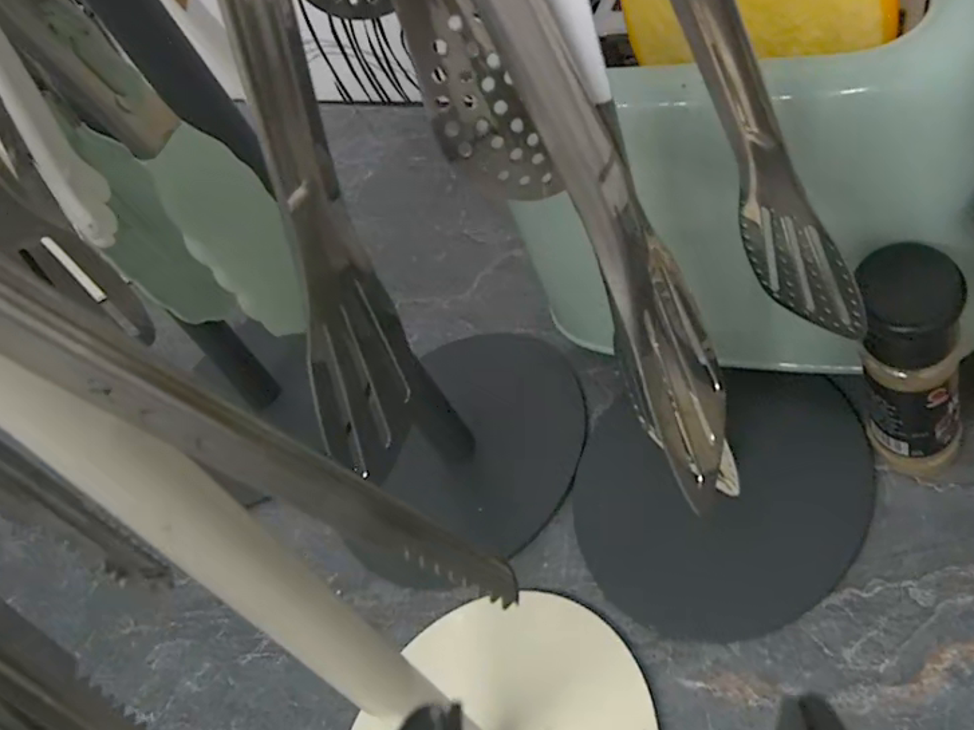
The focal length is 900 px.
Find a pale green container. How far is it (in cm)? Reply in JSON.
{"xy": [888, 114], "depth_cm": 32.6}
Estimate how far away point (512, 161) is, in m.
0.220
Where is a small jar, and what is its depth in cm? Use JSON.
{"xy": [906, 276], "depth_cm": 33.3}
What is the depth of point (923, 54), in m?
0.322
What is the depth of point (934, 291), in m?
0.326
